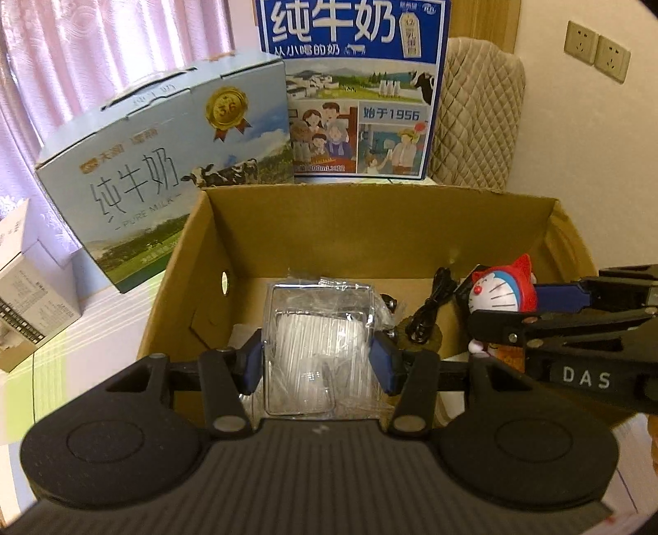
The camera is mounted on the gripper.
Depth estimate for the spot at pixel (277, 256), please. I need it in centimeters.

31

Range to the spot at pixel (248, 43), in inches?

32

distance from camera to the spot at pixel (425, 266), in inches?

12

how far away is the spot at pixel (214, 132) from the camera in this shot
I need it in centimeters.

28

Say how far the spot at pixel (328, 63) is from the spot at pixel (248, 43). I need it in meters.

0.73

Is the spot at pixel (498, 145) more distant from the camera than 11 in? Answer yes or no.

Yes.

